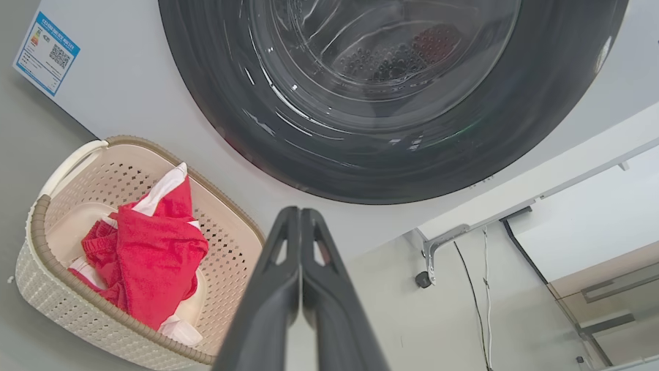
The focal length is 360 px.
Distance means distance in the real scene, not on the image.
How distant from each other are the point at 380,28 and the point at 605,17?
21.0 cm

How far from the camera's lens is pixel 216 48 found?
0.373 metres

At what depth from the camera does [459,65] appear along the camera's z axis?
0.397m

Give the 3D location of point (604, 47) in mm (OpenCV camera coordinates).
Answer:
(258, -129, 335)

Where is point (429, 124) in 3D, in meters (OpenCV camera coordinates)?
(0.115, -0.072, 0.417)

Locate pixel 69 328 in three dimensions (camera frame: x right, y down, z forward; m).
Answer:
(-0.280, 0.155, 0.371)

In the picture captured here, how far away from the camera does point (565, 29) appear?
338 mm

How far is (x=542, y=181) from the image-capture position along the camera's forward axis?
98.6cm

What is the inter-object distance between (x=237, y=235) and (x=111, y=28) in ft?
1.037

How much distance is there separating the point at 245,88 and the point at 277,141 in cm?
7.5

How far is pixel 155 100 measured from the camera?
469 millimetres

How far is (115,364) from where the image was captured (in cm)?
42.3

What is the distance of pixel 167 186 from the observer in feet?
1.381

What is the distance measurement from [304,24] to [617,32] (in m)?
0.307

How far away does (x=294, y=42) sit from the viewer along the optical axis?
1.306 ft

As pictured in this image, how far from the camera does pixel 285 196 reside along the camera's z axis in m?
0.528

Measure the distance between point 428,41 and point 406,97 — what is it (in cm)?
6.7

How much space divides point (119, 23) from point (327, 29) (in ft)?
0.854
